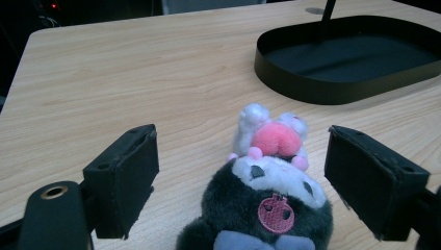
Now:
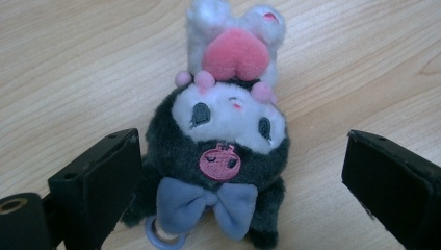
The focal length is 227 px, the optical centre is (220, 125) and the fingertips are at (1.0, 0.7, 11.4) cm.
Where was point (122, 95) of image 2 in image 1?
[168, 181]
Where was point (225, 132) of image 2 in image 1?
[279, 184]
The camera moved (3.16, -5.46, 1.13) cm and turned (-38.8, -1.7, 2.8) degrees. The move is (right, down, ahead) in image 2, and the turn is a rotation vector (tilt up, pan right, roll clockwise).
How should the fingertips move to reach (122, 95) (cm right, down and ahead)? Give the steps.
In image 1: (168, 181)
Lens distortion: small
With the camera's turn undone = (168, 181) rotated by (38.8, 1.7, -2.8) degrees = (171, 22)
Disparity in y = 22 - 95 = -73 px
Pixels from centre = 22 - 125 = -103 px
Depth = (focal length * move down - pixels from centre * move ahead) / disparity = (227 * (-5.46) - (-103) * 1.13) / (-73) = (-1239.42 - (-116.39)) / (-73) = -1123.03 / (-73) = 15.4 cm
Right of the camera = (x - centre x) * depth / focal length = (122 - 220) * 15.4 / 227 = -6.6 cm
Down from the camera = (y - centre y) * depth / focal length = (95 - 125) * 15.4 / 227 = -2.0 cm
Offset = (right, down, depth) - fingertips = (-6.6, -2.0, 15.4) - (1.0, 0.7, 11.4) = (-7.6, -2.7, 4.0) cm
Would closing now pinch that exact spot? no
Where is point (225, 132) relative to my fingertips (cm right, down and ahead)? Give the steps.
In image 1: (279, 184)
Lens distortion: small
With the camera's turn undone = (279, 184) rotated by (38.8, 1.7, -2.8) degrees = (290, 19)
Disparity in y = 19 - 132 = -113 px
Pixels from centre = 19 - 125 = -106 px
Depth = (focal length * move down - pixels from centre * move ahead) / disparity = (227 * (-5.46) - (-106) * 1.13) / (-113) = (-1239.42 - (-119.78)) / (-113) = -1119.64 / (-113) = 9.9 cm
Right of the camera = (x - centre x) * depth / focal length = (225 - 220) * 9.9 / 227 = 0.2 cm
Down from the camera = (y - centre y) * depth / focal length = (132 - 125) * 9.9 / 227 = 0.3 cm
Offset = (right, down, depth) - fingertips = (0.2, 0.3, 9.9) - (1.0, 0.7, 11.4) = (-0.8, -0.4, -1.5) cm
Would closing now pinch that exact spot? yes
